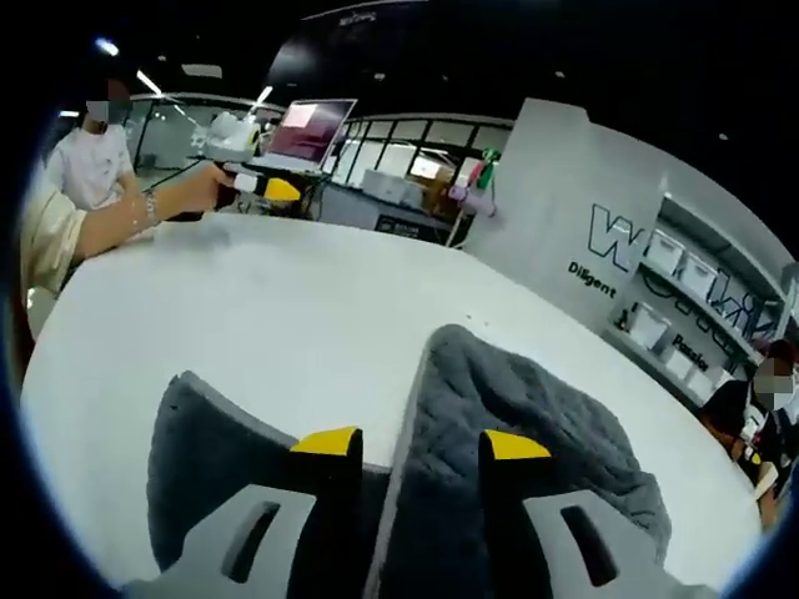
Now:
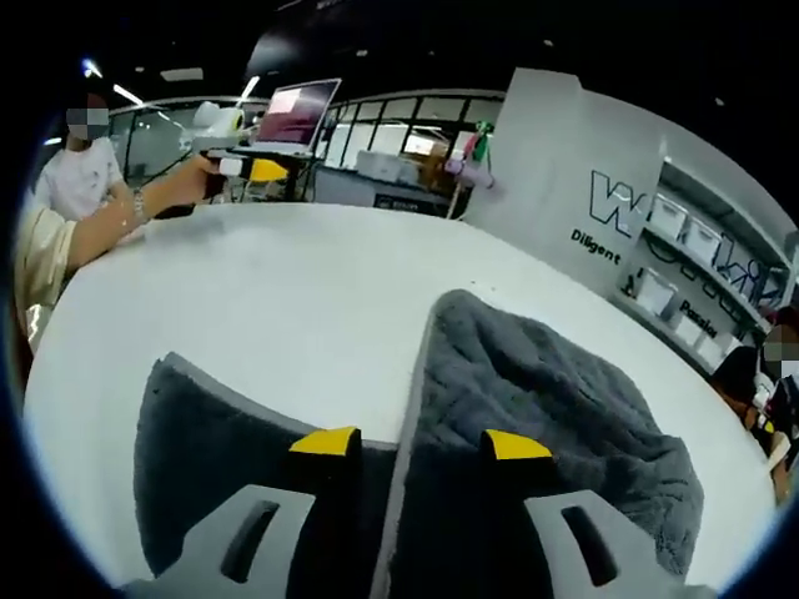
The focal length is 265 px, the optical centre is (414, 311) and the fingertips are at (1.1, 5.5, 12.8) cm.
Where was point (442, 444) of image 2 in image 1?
[431, 471]
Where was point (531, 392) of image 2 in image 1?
[515, 426]
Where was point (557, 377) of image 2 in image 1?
[540, 415]
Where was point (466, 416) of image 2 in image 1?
[453, 447]
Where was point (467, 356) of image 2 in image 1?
[458, 391]
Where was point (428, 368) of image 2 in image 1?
[421, 401]
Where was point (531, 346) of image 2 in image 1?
[519, 383]
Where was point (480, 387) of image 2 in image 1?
[467, 422]
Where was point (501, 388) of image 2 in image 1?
[487, 423]
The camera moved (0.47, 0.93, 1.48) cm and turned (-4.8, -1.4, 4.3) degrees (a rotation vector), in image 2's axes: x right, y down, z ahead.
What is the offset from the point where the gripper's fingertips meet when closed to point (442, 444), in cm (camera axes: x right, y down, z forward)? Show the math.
Match in image 1: (431, 471)
Lens distortion: too large to triangulate
Estimated depth ≈ 12.9 cm
Right of the camera ≈ 1.5 cm
Down from the camera ≈ 7.1 cm
Offset = (right, down, depth) - fingertips = (1.5, 7.1, 12.9) - (1.1, 5.5, 12.8) = (0.4, 1.6, 0.1) cm
Between the fingers? maybe
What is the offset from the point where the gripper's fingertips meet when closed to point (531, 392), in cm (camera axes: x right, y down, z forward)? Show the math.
Match in image 1: (515, 426)
Lens distortion: too large to triangulate
Estimated depth ≈ 19.0 cm
Right of the camera ≈ 9.3 cm
Down from the camera ≈ 6.5 cm
Offset = (right, down, depth) - fingertips = (9.3, 6.5, 19.0) - (1.1, 5.5, 12.8) = (8.2, 1.0, 6.2) cm
Between the fingers? no
